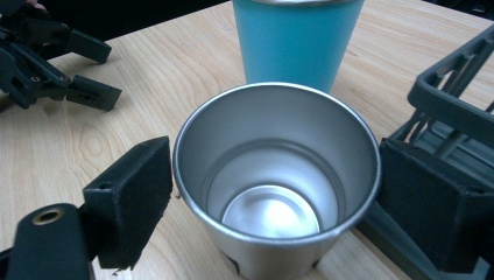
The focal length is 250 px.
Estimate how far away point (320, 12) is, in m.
0.124
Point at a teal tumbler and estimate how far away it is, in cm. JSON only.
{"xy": [297, 40], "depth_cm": 13.6}
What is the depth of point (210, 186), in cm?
12.6
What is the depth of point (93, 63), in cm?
30.4
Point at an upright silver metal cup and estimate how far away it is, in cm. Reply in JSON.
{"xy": [274, 180], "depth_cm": 15.3}
